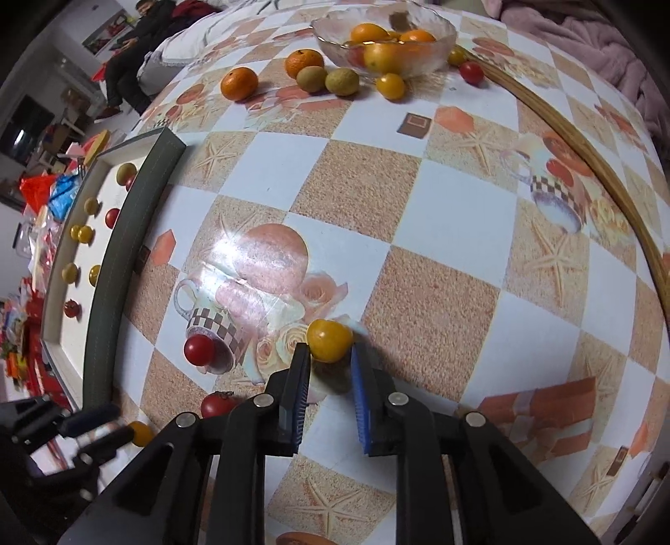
5 centimeters: is the yellow fruit at (329,339) wider than that?
Nope
Compute the depth of the red tomato at (217,403) in camera coordinates. Answer in a sentence.
The depth is 12.3 centimeters.
Checking: how far is the yellow fruit at (329,339) from my camera right now? Tell me briefly.
Around 11.6 centimeters.
